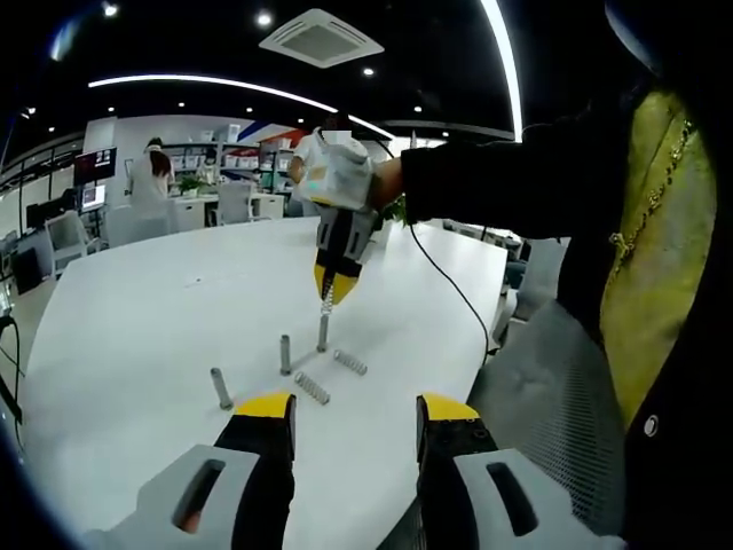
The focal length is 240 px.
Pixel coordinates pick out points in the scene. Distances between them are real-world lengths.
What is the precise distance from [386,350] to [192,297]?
40.5 centimetres

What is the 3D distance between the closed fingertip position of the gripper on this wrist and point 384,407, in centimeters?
18.0

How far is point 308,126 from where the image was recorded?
16.633ft

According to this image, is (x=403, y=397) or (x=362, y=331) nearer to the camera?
(x=403, y=397)

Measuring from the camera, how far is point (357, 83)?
302.1 cm

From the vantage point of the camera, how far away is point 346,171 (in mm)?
219

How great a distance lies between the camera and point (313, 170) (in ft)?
0.771

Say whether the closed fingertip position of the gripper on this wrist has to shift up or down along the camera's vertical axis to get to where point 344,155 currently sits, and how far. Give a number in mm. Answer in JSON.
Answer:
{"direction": "up", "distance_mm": 183}

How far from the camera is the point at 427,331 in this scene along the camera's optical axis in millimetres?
442

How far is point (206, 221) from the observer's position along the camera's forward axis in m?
2.511

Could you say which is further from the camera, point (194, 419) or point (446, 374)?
point (446, 374)

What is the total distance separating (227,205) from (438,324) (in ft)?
8.749

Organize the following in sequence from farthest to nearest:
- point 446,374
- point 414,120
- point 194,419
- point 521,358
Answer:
point 414,120 → point 446,374 → point 521,358 → point 194,419

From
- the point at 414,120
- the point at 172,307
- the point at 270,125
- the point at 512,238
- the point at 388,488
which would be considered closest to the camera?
the point at 388,488

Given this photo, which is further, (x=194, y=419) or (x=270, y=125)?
(x=270, y=125)

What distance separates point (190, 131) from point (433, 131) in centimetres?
529.0

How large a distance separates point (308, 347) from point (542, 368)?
0.328 metres

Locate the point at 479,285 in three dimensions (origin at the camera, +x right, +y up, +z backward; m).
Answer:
(0.392, -0.004, -0.731)

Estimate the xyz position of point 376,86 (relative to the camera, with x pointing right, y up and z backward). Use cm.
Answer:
(26.6, 332.0, -305.3)

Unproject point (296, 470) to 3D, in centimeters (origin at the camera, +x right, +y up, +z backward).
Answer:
(-6.1, -17.7, -17.5)

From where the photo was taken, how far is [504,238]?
2.669 meters

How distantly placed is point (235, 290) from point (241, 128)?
5.614 meters

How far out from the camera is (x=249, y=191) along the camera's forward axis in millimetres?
2620

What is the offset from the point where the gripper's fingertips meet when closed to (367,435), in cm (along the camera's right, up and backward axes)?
(0.4, -10.6, -11.1)

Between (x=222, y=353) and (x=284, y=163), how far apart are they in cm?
560.8

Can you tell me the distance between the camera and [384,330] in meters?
0.428

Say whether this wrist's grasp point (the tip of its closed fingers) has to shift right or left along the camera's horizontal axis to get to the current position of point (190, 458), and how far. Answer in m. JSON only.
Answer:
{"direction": "left", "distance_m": 0.053}
